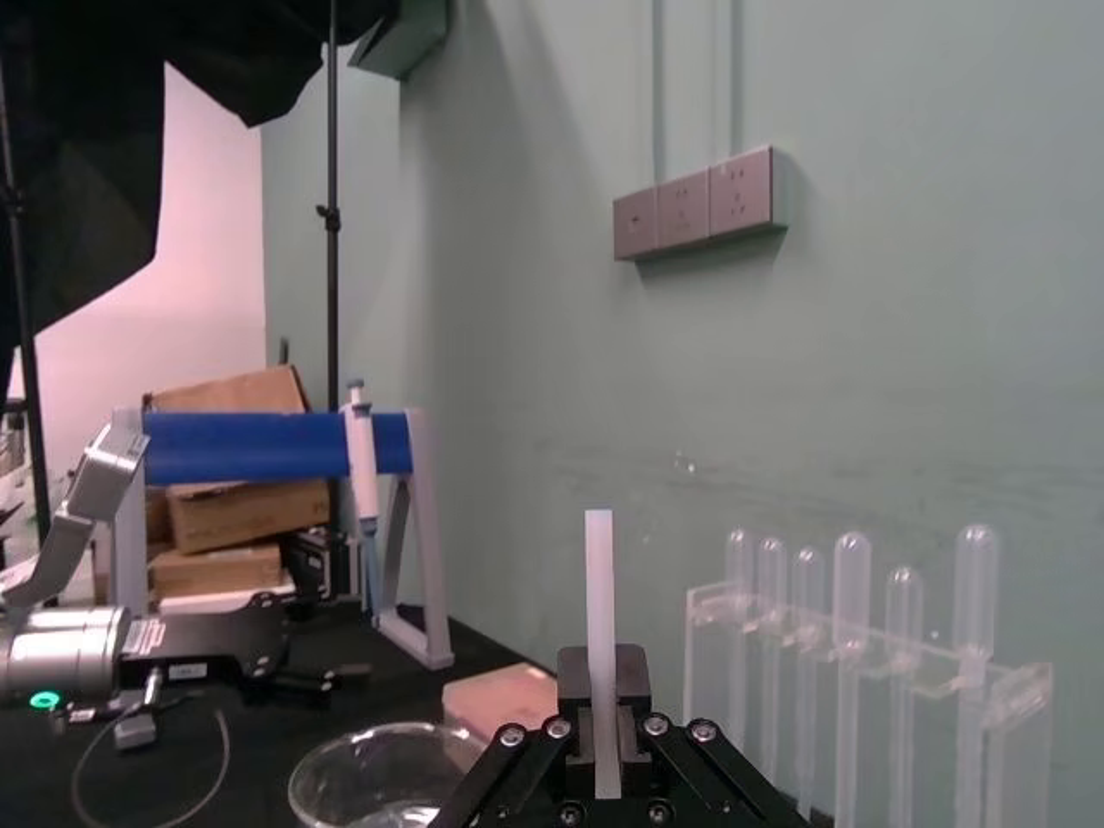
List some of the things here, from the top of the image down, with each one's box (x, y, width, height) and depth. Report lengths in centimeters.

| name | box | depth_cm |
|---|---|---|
| wall power socket | [614, 147, 174, 113] | 78.7 |
| cardboard box | [147, 366, 182, 186] | 180.2 |
| white pipette | [952, 524, 47, 304] | 25.6 |
| clear test tube rack | [683, 526, 369, 302] | 68.8 |
| white pipette | [724, 528, 30, 222] | 34.9 |
| white pipette | [833, 533, 38, 295] | 28.5 |
| white pipette | [757, 538, 31, 245] | 32.9 |
| cardboard box | [150, 543, 133, 56] | 170.9 |
| white pipette | [794, 547, 31, 272] | 30.7 |
| white pipette | [887, 568, 36, 260] | 27.0 |
| cardboard box | [443, 662, 114, 81] | 53.4 |

